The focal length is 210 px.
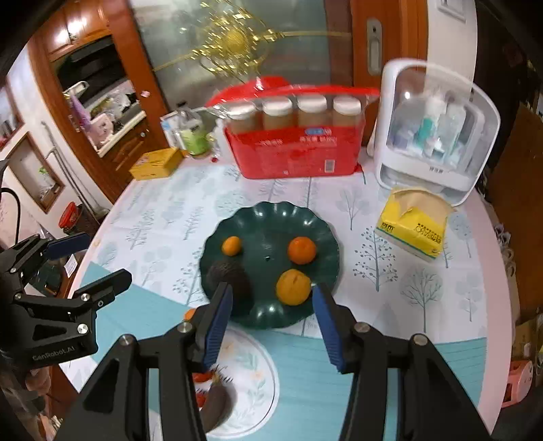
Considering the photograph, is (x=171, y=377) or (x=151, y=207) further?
(x=151, y=207)

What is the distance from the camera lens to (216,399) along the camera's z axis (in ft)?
0.717

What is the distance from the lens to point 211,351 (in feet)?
0.230

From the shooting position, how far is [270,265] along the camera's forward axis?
0.354 meters

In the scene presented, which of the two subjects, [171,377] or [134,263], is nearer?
[171,377]

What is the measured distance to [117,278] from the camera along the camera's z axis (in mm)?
120

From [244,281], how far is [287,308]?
0.257ft

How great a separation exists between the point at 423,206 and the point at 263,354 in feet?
1.161

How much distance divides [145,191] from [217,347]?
64.1 cm

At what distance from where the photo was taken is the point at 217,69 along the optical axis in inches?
17.50

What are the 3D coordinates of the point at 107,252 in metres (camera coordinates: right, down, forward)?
(-0.459, 0.054, 0.442)

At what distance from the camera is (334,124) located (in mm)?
344

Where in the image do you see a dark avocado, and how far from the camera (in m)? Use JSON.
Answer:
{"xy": [230, 276], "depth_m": 0.298}

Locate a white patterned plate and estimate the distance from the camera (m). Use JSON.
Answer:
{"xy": [251, 366], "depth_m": 0.266}

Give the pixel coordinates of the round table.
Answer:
(475, 271)

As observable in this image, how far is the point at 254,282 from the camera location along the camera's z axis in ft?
1.120

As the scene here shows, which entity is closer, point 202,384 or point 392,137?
point 202,384

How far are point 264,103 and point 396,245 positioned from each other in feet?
1.190

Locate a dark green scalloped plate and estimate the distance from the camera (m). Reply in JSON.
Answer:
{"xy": [272, 217], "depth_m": 0.405}

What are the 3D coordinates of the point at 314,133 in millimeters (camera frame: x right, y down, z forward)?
(81, -192, 360)

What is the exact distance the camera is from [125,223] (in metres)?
0.492
